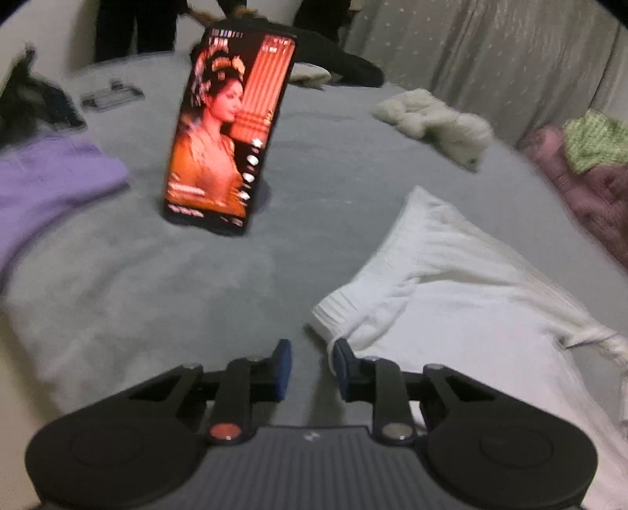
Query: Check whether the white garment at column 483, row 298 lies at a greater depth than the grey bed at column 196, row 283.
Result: yes
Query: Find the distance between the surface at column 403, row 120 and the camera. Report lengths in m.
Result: I'd estimate 0.539 meters.
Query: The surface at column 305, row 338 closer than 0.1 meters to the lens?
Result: no
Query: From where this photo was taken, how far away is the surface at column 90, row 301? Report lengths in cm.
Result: Roughly 14.6 centimeters from the viewpoint.
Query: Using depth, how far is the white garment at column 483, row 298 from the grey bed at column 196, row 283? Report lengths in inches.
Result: Just about 9.7 inches.
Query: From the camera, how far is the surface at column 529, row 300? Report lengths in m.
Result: Roughly 0.265 meters.
